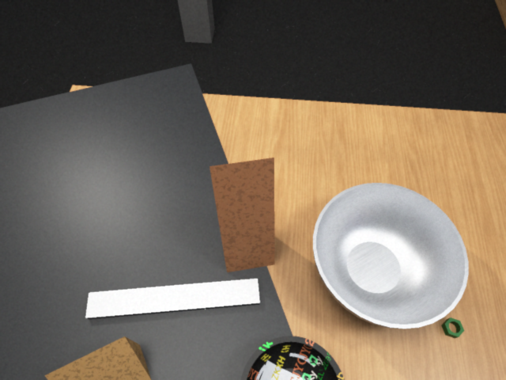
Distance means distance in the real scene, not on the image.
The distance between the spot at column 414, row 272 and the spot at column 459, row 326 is 6 centimeters.
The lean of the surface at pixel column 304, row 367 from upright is 51 degrees.
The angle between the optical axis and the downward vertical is 30 degrees.
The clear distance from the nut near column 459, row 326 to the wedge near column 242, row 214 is 18 centimeters.
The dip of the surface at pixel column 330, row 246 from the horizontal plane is 46 degrees.
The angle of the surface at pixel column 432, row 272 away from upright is 40 degrees.
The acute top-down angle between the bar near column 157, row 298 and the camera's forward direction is 85 degrees.
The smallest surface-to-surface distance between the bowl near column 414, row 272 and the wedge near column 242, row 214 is 4 centimeters.
